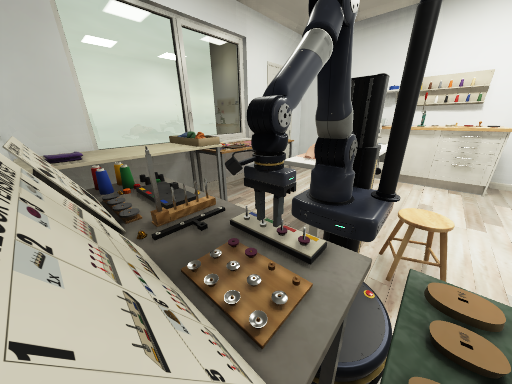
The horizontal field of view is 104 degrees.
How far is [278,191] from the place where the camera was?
393 millimetres

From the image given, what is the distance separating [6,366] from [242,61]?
396.8 centimetres

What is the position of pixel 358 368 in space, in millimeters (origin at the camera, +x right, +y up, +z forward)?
(363, -625, 700)

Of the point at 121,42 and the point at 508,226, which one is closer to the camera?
the point at 508,226

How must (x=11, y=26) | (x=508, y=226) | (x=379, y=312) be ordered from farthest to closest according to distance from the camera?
(x=508, y=226) → (x=11, y=26) → (x=379, y=312)

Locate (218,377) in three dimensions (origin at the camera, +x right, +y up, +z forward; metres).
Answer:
(-0.030, -0.150, 0.160)

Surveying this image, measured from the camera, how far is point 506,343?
1.106 ft

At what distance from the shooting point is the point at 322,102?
1.854ft

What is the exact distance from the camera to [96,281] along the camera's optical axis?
15.4cm

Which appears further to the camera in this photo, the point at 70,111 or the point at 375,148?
the point at 70,111

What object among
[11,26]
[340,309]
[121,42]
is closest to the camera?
[340,309]

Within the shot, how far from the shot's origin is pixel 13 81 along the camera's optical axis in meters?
1.61

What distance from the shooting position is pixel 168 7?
229.5 cm

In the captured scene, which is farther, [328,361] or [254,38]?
[254,38]

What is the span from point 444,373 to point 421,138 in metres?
3.70

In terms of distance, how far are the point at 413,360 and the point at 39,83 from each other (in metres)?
2.82

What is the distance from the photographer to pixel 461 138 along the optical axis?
9.006 feet

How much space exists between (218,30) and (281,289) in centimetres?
363.2

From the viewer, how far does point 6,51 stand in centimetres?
155.5

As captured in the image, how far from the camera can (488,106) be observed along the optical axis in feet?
9.42

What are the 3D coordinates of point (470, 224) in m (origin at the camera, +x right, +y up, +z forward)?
(2.249, -0.341, 2.074)

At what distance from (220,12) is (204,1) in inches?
10.26

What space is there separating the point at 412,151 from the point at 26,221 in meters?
4.06
